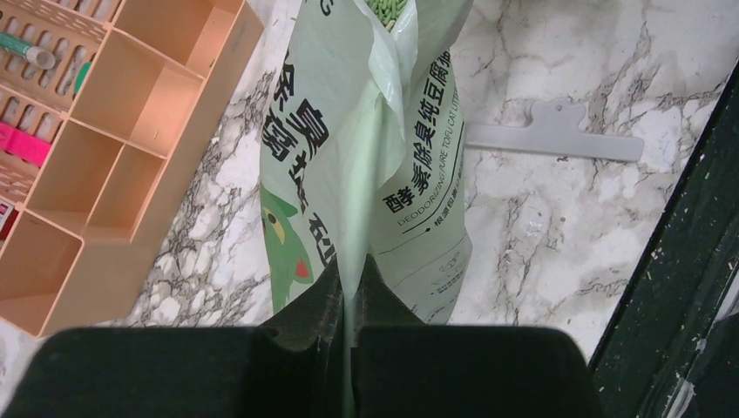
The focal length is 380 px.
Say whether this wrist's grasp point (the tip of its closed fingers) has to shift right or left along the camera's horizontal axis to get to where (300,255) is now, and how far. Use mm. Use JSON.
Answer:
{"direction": "left", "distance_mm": 28}

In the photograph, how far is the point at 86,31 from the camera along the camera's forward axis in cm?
37.5

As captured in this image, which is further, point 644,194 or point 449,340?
point 644,194

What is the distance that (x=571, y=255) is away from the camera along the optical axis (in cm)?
32.5

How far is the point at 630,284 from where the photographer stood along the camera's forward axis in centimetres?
32.2

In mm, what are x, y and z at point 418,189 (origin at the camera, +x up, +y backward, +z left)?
(10, -160, -19)

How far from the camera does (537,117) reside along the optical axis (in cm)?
32.1

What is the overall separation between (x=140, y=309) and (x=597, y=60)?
0.492 metres

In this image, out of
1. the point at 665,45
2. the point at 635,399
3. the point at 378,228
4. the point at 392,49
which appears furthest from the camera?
the point at 665,45

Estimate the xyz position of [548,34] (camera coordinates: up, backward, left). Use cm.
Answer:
(16.5, -34.4, -16.1)

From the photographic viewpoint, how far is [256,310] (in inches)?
13.99

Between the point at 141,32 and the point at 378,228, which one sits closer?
the point at 378,228

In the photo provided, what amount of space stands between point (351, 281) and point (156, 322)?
13.44 inches

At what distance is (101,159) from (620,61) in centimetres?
47.4

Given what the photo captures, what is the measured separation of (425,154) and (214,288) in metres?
0.285

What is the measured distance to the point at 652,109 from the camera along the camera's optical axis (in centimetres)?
32.6

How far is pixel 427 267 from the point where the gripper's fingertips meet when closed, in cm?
6.3

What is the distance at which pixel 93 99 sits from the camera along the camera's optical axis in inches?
12.17

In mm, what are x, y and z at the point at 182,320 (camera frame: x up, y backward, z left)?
(-104, -364, 185)

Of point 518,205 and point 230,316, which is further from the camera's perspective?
point 230,316

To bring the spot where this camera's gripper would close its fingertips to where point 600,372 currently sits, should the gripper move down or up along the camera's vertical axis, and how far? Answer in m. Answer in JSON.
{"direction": "down", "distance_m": 0.115}

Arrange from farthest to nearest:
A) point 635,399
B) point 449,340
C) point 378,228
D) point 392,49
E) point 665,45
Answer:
point 665,45
point 635,399
point 378,228
point 392,49
point 449,340

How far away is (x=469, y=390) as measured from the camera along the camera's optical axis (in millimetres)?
31

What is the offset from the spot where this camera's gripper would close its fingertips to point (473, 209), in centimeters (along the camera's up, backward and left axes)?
(2.2, -18.9, -9.7)

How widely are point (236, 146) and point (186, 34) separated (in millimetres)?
122

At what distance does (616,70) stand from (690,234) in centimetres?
15.5

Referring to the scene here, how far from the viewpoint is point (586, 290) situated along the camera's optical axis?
32.1 centimetres
